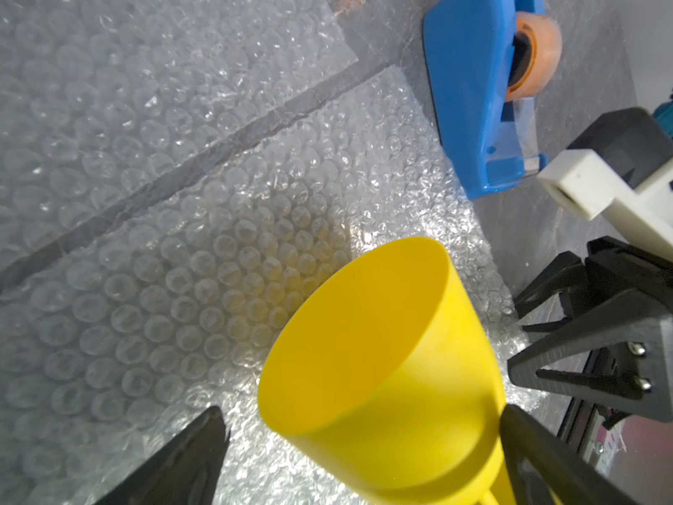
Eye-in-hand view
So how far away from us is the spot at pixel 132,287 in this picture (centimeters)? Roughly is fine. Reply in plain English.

I'd say 11 cm.

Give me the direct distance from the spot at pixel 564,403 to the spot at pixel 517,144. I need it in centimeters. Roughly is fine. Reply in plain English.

approx 26 cm

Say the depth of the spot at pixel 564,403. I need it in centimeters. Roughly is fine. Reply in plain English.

It's roughly 26 cm from the lens.

